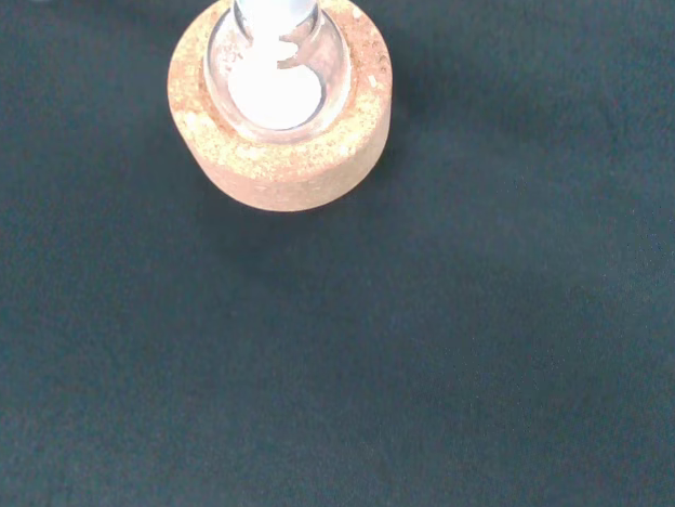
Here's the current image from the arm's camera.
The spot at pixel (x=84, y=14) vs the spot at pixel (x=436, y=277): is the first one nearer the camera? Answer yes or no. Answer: No.
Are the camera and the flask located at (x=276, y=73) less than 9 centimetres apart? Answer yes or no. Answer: No.
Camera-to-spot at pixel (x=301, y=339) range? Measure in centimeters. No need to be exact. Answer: 23
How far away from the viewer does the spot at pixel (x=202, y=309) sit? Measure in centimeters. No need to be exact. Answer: 24
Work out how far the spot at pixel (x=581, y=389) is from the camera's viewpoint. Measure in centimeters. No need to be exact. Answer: 23
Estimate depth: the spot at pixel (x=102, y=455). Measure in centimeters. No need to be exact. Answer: 23
